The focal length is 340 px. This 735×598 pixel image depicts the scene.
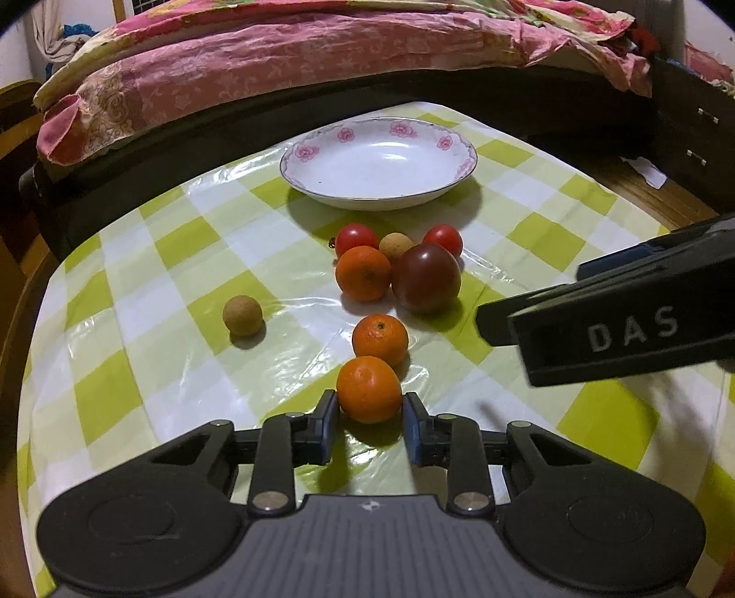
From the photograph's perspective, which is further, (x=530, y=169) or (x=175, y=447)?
(x=530, y=169)

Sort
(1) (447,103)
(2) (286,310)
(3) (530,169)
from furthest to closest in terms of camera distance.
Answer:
(1) (447,103)
(3) (530,169)
(2) (286,310)

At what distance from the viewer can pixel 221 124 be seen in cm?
33.8

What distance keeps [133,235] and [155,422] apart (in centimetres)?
22.4

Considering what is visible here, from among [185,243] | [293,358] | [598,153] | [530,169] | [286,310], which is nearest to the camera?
[293,358]

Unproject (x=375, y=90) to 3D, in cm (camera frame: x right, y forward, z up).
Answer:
(0.9, 40.6, 32.1)

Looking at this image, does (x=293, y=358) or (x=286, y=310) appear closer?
(x=293, y=358)

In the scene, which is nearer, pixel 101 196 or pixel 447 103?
pixel 101 196

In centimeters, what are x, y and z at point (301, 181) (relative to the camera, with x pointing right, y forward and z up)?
(-6.3, 29.3, 12.5)

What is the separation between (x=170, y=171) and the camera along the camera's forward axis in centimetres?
33.2

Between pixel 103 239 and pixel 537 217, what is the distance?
44.4cm

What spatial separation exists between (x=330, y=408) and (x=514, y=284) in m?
0.159

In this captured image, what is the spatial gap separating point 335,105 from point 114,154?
0.964 feet

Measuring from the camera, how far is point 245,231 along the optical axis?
0.277 metres

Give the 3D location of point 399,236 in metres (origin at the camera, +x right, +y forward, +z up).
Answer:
(0.021, 0.232, 0.056)

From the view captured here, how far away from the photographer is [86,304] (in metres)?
0.228

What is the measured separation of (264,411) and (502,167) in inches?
12.91

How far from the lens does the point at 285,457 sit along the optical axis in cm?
7.9

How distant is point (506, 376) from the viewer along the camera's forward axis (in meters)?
0.179

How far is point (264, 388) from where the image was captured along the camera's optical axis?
0.595ft

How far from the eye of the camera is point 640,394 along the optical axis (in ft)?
0.521

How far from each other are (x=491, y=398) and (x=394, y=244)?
0.118 meters

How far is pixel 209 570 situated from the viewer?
1.52 inches
